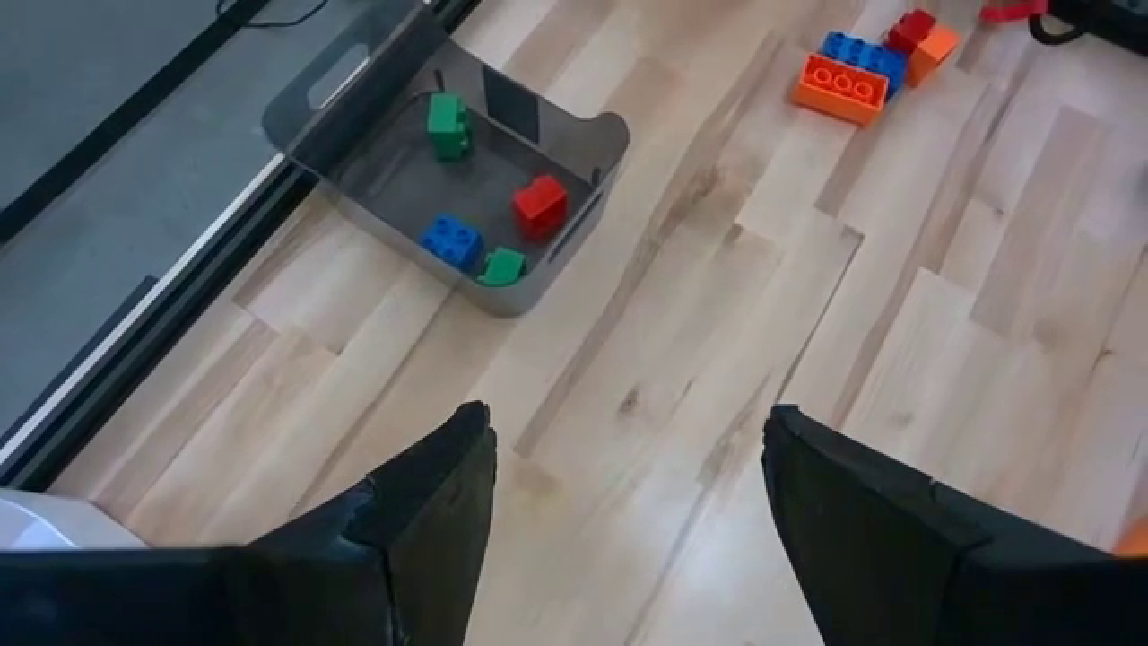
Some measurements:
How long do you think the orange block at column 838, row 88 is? 6.6 centimeters
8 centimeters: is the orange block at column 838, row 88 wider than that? no
